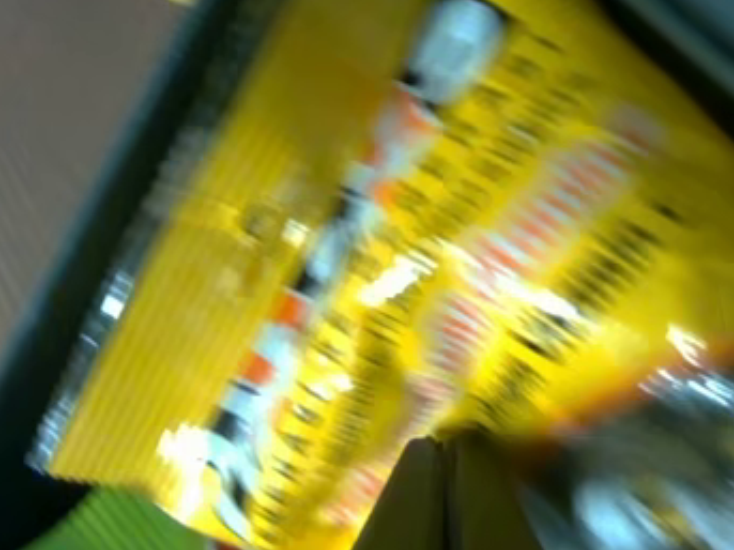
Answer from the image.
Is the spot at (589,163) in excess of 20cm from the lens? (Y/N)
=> N.
